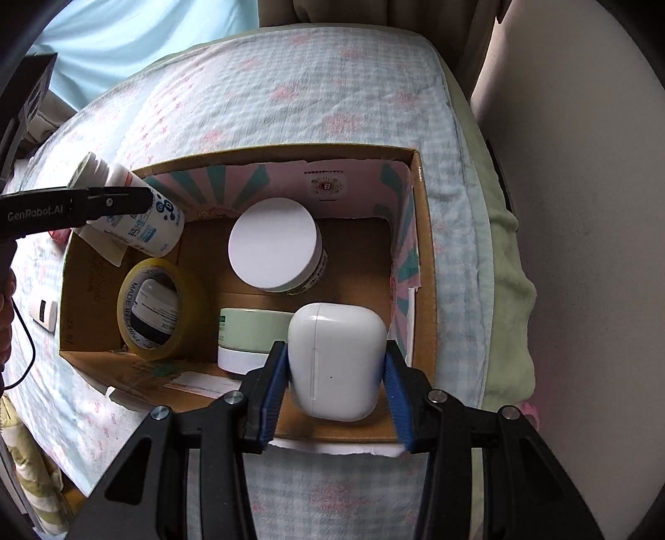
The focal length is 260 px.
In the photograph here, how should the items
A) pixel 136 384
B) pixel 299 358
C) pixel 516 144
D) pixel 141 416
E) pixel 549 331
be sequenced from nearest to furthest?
pixel 299 358 < pixel 136 384 < pixel 141 416 < pixel 549 331 < pixel 516 144

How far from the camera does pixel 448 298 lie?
21.4 cm

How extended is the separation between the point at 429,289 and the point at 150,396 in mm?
182

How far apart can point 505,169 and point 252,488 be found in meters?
0.682

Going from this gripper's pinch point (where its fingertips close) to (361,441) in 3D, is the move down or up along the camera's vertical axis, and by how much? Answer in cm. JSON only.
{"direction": "down", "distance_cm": 4.3}

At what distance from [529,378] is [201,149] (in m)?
0.485

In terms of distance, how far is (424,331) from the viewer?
0.123 meters

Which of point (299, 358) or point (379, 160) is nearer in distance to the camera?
point (299, 358)

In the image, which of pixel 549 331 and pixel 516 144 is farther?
pixel 516 144

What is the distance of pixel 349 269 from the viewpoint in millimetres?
221

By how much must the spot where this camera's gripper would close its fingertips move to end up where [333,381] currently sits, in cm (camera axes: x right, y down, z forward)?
(-0.1, 0.5, -2.6)

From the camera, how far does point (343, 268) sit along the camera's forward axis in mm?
222

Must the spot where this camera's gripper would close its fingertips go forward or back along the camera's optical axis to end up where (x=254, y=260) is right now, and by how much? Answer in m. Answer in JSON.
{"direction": "forward", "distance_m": 0.046}

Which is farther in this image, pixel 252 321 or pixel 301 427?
pixel 252 321

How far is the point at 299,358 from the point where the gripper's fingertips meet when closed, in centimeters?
3.0

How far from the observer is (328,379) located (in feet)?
0.338

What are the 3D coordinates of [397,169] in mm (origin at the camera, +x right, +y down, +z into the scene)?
(42, -75, 151)

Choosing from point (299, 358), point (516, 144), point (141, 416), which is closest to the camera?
point (299, 358)

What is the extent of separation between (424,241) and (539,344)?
0.375 metres

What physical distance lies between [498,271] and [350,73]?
0.339 metres

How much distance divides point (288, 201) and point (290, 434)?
15.3 cm

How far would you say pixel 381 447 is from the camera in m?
0.111

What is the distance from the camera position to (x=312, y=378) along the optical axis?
0.341ft

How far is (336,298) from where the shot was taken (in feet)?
0.714

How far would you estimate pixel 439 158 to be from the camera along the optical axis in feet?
0.802

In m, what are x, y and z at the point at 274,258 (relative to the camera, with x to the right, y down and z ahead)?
(-0.041, -0.017, 0.173)

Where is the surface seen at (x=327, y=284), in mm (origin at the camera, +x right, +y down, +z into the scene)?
(-5, 0, 221)
